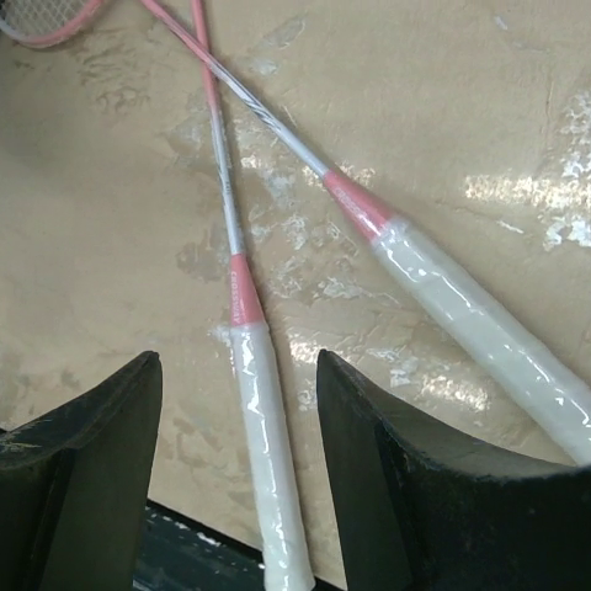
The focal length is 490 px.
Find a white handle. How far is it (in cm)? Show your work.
Pixel: (287, 566)
Edge pixels: (250, 461), (290, 456)
Apparent size = √((290 − 250)² + (461 − 456)²) = 40 px
Actual size ≈ 2.5 cm
Depth = focal length × actual size / apparent size = 490 × 2.5 / 40 = 30.6 cm
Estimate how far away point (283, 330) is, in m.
0.301
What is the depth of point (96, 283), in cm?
37.8
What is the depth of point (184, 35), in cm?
31.8
